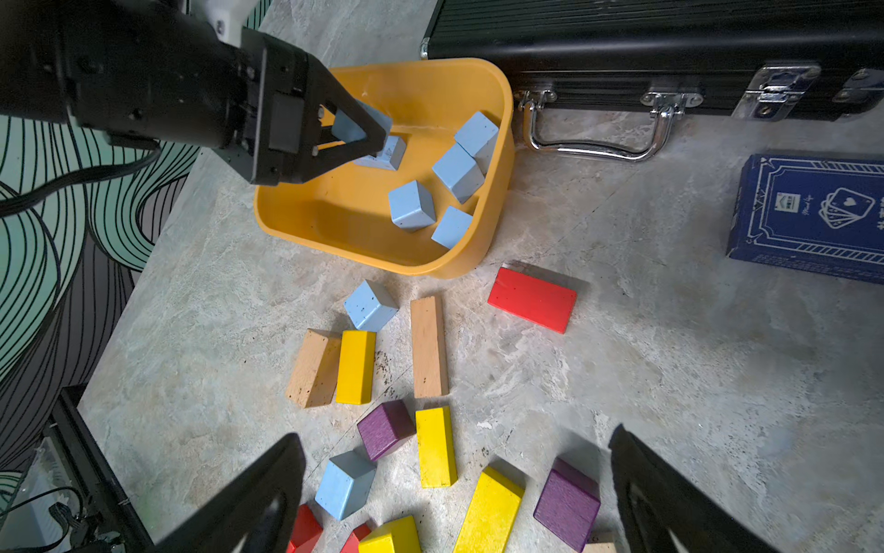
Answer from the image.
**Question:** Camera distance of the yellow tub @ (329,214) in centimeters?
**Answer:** Approx. 34.1cm.

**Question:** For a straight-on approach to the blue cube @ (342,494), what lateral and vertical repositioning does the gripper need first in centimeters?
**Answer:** Left by 8.2cm; down by 15.5cm.

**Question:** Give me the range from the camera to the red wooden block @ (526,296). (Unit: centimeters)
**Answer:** Approx. 23.2cm.

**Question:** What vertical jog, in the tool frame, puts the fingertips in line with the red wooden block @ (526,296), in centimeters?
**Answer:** Down by 3.0cm.

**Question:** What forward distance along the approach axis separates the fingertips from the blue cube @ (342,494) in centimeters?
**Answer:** Approx. 7.7cm.

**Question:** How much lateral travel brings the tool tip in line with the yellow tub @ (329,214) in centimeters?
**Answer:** Left by 13.4cm.

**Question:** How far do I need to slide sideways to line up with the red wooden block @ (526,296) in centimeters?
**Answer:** Right by 5.6cm.

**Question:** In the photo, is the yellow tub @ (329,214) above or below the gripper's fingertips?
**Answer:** Above.

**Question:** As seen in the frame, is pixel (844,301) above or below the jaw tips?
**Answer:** Above.

